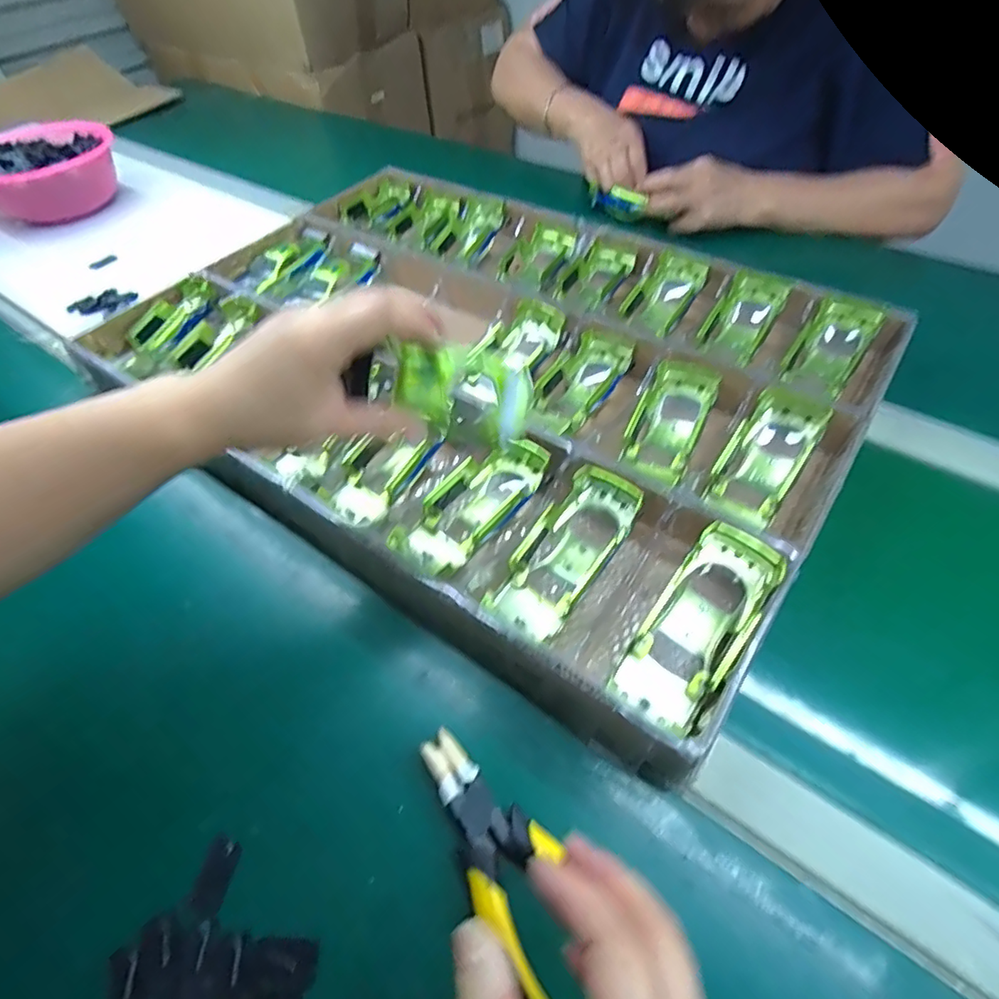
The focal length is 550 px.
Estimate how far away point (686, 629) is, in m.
0.324
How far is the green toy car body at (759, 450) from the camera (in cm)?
42.6
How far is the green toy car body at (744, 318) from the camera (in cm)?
52.2
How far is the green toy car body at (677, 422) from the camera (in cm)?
45.7
